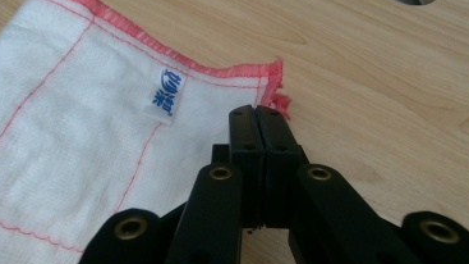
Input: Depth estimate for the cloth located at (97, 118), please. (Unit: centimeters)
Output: 13.0 centimeters
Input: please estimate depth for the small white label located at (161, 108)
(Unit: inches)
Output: 5.6 inches
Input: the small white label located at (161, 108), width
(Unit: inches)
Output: 0.6 inches
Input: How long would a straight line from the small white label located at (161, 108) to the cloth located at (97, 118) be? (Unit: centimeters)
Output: 3.0 centimeters
